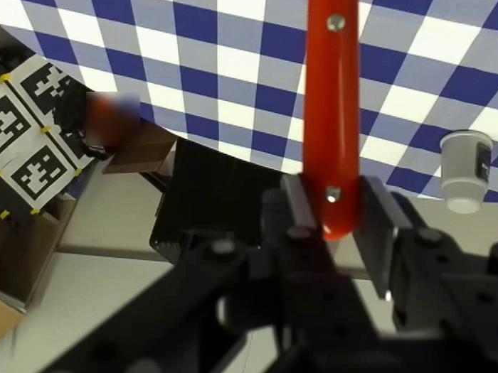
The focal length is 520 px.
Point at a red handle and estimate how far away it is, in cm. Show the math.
Pixel: (330, 97)
Endpoints: (306, 68), (358, 68)
Span in pixels = 358 - 306 = 52 px
Actual span ≈ 1.5 cm
Distance = focal length * actual span / span in pixels = 520 * 1.5 / 52 = 15.0 cm
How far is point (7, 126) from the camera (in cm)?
210.4
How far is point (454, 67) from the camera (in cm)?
43.2
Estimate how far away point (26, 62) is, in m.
2.105
